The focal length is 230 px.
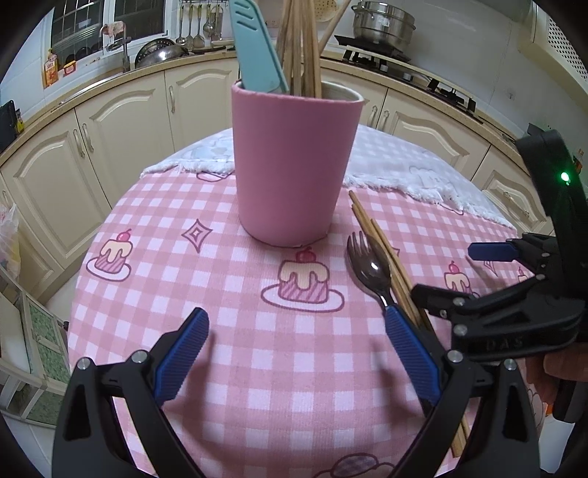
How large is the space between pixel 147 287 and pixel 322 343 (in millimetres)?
125

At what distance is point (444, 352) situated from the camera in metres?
0.07

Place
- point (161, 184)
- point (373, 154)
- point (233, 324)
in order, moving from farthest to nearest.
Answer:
point (373, 154) → point (161, 184) → point (233, 324)

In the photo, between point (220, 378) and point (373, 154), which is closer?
point (220, 378)

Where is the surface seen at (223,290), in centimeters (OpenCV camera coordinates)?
(-4.8, 2.9, 14.2)

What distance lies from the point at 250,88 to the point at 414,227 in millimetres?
191

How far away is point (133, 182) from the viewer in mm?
863

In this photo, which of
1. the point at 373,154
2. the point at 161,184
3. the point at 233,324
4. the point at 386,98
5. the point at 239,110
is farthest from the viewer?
the point at 386,98

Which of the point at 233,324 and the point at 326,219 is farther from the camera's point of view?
the point at 326,219

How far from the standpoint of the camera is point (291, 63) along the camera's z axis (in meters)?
0.12

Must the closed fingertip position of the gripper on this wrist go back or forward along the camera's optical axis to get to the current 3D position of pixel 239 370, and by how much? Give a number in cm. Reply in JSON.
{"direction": "back", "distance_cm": 1.9}

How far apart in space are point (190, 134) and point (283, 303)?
3.855 ft

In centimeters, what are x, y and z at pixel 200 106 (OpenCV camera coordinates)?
(-48.4, -70.9, 91.5)

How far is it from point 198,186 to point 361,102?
0.553 ft

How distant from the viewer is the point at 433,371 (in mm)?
63

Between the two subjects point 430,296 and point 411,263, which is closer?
point 430,296

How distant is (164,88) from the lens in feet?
2.26

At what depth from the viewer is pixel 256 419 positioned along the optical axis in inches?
3.72

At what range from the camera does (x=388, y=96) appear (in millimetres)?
620

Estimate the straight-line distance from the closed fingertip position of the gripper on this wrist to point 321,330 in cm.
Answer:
2.4

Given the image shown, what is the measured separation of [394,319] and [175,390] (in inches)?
4.17

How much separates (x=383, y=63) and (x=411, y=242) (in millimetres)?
873

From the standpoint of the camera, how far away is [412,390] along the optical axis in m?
0.11

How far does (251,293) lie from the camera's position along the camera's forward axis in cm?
14.4

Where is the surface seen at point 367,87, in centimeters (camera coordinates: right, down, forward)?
(25.8, -57.7, 64.5)

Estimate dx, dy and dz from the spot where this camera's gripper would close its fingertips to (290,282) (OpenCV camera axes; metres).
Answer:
(-0.004, -0.010, 0.022)

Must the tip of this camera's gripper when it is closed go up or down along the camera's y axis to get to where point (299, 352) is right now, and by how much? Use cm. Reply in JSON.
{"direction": "down", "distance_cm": 2.8}
